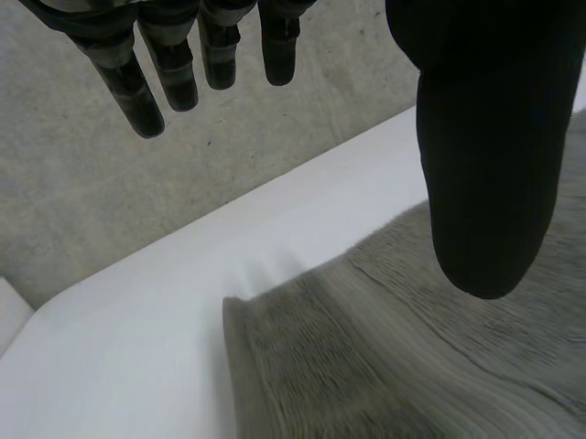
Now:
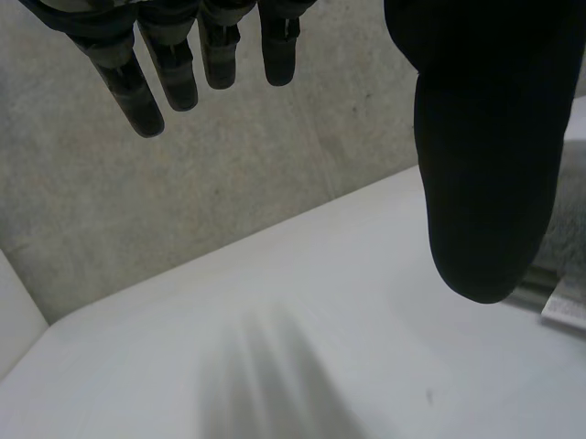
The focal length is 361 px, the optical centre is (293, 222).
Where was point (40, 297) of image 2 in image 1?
[19, 280]
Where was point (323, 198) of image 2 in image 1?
[331, 142]
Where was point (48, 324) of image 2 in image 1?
[33, 309]
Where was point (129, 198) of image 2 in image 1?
[106, 158]
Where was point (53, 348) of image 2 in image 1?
[40, 339]
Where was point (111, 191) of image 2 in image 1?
[83, 151]
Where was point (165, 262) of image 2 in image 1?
[158, 228]
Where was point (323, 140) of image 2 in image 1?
[328, 72]
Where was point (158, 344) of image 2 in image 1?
[163, 328]
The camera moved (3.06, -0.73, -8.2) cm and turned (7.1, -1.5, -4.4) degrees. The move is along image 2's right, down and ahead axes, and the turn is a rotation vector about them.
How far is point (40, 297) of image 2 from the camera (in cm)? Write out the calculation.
Match in image 1: (19, 280)
Lens distortion: small
Without the rotation = (19, 280) rotated by (-7.1, 1.5, 4.4) degrees = (22, 304)
Shift in x = 22 − 40 = -18 px
Pixels from centre = 22 − 293 = -271 px
Depth = (focal length × move right − pixels from centre × move ahead) / shift = (361 × 3.06 − (-271) × (-8.2)) / (-18) = (1104.66 − 2222.2) / (-18) = -1117.54 / (-18) = 62.1 cm
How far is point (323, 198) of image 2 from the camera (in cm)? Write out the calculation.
Match in image 1: (331, 142)
Lens distortion: small
Without the rotation = (331, 142) rotated by (-7.1, 1.5, 4.4) degrees = (344, 191)
Shift in x = 344 − 323 = 21 px
Pixels from centre = 344 − 293 = 51 px
Depth = (focal length × move right − pixels from centre × move ahead) / shift = (361 × 3.06 − 51 × (-8.2)) / 21 = (1104.66 − (-418.2)) / 21 = 1522.86 / 21 = 72.5 cm
